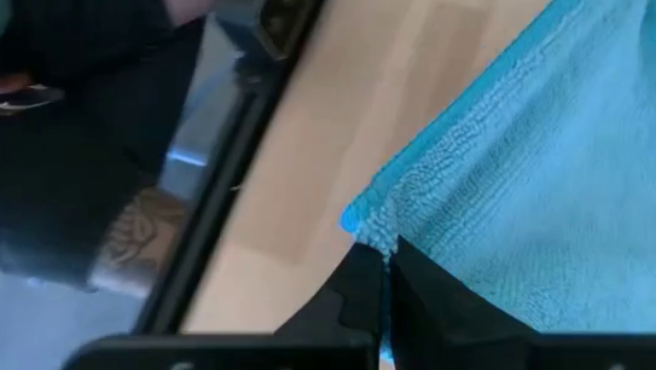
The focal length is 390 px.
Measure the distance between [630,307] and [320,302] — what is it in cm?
17.2

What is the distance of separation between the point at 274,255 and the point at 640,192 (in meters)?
0.19

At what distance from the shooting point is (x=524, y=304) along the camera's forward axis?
147 millimetres

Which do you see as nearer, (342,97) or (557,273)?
(557,273)

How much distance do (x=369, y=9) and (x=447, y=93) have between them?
0.07 metres

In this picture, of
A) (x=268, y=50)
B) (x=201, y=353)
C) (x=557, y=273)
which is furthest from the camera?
(x=268, y=50)

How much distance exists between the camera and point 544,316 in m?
0.15

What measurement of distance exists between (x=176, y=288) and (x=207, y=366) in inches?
8.39

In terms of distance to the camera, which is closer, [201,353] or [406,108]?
[201,353]

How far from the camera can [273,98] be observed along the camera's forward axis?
0.24 metres

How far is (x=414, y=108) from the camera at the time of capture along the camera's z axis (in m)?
0.22

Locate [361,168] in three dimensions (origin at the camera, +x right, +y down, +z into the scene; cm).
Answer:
(1.9, -0.9, 22.2)

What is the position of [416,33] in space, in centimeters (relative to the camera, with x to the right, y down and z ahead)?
(5.2, -8.8, 22.7)

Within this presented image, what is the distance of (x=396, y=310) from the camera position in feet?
0.27

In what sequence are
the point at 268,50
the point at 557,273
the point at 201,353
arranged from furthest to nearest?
the point at 268,50 > the point at 557,273 > the point at 201,353

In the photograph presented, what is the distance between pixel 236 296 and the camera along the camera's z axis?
22.6 centimetres

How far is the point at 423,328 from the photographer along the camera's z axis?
0.07m

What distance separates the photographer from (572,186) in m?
0.16

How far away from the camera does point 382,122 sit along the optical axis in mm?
223

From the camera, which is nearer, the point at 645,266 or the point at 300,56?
the point at 645,266

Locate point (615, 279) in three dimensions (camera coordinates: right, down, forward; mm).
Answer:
(127, 42, 164)

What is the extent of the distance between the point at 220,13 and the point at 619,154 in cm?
19.8

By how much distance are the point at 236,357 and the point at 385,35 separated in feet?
0.73
